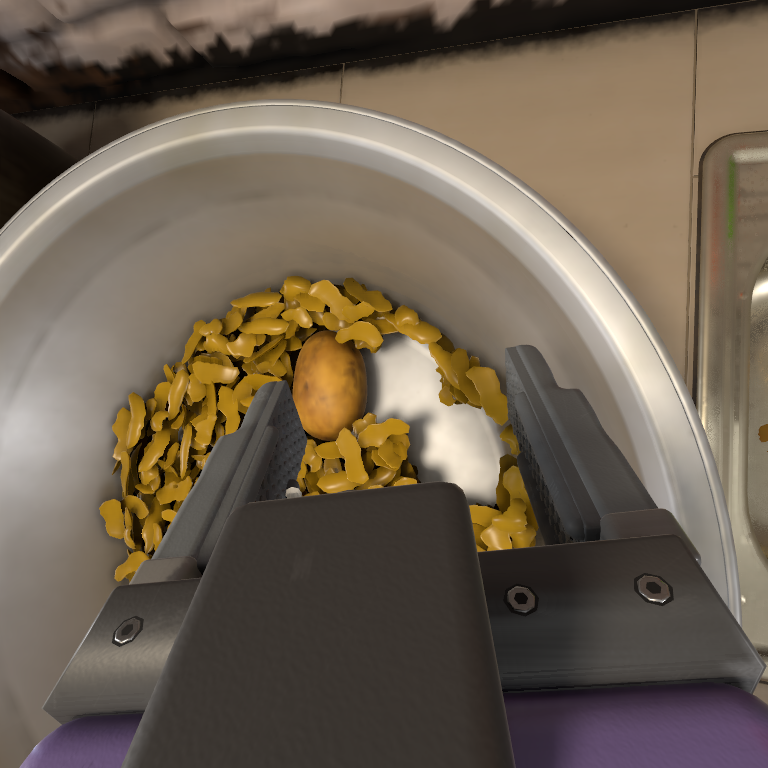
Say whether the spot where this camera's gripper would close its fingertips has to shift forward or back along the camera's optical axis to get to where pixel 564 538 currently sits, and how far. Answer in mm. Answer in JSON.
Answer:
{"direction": "back", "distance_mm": 59}

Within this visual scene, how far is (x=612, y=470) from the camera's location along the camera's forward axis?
3.62 inches

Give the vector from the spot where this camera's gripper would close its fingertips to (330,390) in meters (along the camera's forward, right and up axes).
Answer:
(0.166, -0.045, 0.000)

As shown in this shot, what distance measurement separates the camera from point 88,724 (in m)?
0.06

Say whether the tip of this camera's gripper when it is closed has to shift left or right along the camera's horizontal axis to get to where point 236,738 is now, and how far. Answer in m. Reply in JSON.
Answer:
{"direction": "left", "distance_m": 0.017}

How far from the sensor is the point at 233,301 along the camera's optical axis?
35.1 cm

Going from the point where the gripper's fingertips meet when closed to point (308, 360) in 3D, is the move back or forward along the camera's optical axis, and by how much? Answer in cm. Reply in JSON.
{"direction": "forward", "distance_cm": 17.5}

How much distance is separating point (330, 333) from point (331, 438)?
0.08m

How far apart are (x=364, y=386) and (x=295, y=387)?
0.05 metres

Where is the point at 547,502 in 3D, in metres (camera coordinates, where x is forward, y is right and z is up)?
(0.111, 0.041, -0.030)

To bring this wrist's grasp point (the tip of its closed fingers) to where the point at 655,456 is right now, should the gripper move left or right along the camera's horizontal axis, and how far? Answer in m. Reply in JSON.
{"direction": "right", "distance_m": 0.097}

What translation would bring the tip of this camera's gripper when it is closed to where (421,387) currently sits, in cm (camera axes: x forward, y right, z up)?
(20.1, 2.5, 0.2)

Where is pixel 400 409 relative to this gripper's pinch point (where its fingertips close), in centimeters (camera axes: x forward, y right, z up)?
(20.4, 0.8, -1.6)

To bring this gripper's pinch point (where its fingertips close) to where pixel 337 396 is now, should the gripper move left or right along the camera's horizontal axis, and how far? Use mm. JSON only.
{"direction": "left", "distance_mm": 40}

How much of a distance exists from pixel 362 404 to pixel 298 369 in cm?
5.6

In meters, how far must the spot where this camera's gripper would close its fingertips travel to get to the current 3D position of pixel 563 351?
0.10

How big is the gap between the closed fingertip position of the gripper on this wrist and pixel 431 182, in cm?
10.9

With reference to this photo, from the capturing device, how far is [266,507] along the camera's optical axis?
0.06 m

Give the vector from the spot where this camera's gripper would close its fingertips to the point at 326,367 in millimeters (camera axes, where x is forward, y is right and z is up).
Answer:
(170, -48, 17)

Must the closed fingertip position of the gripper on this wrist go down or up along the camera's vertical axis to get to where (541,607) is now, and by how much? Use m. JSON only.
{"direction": "down", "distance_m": 0.026}
